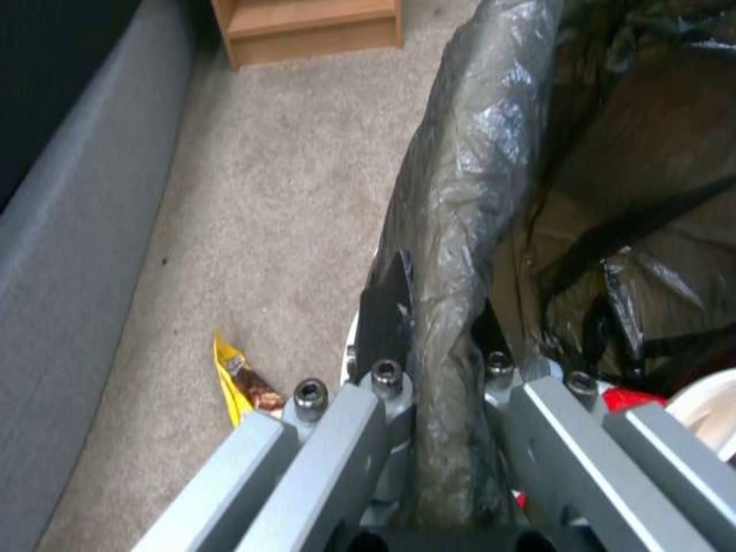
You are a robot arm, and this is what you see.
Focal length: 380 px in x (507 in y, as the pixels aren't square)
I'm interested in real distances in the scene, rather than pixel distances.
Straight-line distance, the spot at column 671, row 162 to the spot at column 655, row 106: three centimetres.
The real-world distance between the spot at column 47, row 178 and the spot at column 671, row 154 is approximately fifty-eight centimetres.
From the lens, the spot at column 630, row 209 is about twenty-three centimetres away.
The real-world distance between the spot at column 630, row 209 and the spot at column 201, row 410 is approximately forty-eight centimetres.
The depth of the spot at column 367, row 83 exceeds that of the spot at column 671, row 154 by fifty-seven centimetres.
